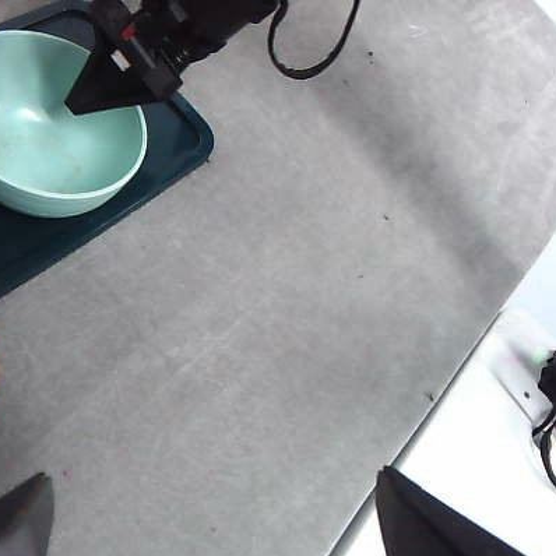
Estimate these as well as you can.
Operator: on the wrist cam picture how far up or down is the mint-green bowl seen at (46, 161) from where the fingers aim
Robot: In the wrist view, the vertical jog that puts the tool tip in line with the mint-green bowl is 3.2 centimetres up.
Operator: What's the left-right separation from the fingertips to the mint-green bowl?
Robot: In the left-right direction, the mint-green bowl is displaced from the claw by 11.5 centimetres left.
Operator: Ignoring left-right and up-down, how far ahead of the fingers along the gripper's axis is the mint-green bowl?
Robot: Projected onto the approach axis, the distance from the fingertips to the mint-green bowl comes to 33.4 centimetres.
